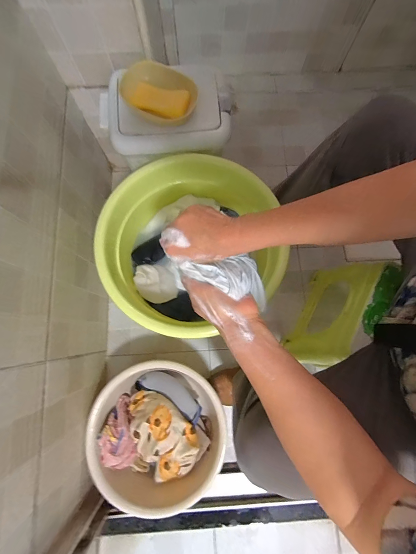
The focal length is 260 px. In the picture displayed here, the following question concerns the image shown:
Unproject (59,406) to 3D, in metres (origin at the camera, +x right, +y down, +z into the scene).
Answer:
(-0.289, 0.253, 0.502)

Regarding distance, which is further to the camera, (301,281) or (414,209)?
(301,281)

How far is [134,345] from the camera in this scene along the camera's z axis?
2.486 ft

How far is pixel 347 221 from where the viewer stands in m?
0.29

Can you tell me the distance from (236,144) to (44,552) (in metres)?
1.07

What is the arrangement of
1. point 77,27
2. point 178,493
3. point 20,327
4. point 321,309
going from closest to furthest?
1. point 20,327
2. point 77,27
3. point 178,493
4. point 321,309

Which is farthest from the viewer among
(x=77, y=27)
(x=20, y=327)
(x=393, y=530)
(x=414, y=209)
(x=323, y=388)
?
(x=77, y=27)

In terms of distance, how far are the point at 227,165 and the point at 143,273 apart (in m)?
0.29

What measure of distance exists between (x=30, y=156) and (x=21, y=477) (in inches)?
20.52

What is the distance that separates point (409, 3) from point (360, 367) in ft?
3.67

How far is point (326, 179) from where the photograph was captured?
0.53 m

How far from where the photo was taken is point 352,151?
0.47 meters

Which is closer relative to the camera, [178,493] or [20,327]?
[20,327]

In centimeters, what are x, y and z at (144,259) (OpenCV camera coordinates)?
(-15.0, -4.0, 60.6)

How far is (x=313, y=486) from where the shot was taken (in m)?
0.26

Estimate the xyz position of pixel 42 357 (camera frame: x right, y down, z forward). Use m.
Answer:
(-0.290, 0.142, 0.452)

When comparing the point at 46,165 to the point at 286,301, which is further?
the point at 286,301

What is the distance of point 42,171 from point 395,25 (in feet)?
3.84

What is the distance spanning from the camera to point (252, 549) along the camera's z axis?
61.2 cm

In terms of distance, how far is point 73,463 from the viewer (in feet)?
1.75

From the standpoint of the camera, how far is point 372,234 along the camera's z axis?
0.953 feet

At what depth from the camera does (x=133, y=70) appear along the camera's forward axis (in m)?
0.48

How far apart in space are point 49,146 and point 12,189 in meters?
0.16
